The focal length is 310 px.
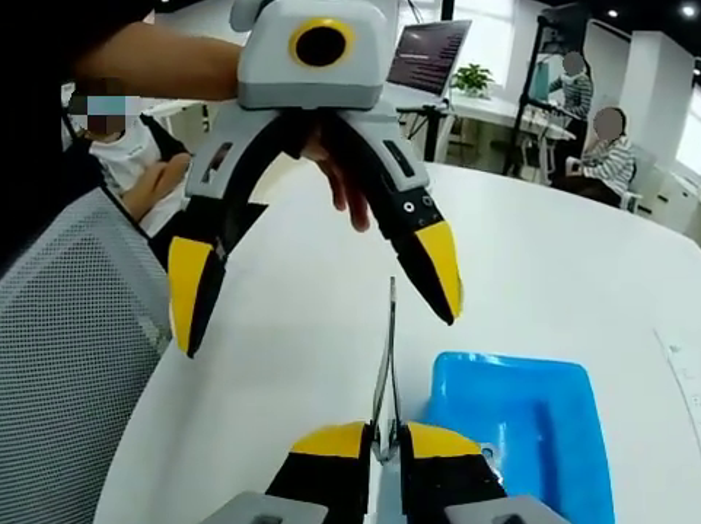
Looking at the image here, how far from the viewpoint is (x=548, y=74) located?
3.954 feet

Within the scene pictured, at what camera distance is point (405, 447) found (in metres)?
0.087

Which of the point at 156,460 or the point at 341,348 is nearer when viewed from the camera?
the point at 156,460

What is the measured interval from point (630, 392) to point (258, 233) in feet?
1.593

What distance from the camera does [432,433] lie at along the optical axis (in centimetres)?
9.0

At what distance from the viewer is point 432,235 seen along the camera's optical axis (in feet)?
0.473

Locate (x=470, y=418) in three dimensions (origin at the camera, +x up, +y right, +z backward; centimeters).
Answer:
(-11.8, 8.8, -19.8)

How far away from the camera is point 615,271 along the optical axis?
14.01 inches

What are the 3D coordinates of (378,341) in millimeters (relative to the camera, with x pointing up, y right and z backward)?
(-70, 24, -264)

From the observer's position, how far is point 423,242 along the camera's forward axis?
0.142 m

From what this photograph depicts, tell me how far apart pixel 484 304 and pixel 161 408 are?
1.073 feet

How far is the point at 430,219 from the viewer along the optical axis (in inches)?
5.78

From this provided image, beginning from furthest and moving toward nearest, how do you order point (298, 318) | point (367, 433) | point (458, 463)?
point (298, 318) → point (367, 433) → point (458, 463)

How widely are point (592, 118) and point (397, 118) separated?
236.3 centimetres

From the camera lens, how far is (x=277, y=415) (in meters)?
0.206

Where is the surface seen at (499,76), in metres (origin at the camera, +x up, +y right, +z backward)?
(2.451, 1.797, -3.095)

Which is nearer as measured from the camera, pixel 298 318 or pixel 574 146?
pixel 298 318

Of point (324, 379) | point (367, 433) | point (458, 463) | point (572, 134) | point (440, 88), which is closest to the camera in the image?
point (458, 463)

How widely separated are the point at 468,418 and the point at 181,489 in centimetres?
22.3

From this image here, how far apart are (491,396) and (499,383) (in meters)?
0.017

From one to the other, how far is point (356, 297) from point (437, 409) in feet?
0.517

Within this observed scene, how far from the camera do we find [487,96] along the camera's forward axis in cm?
251.6
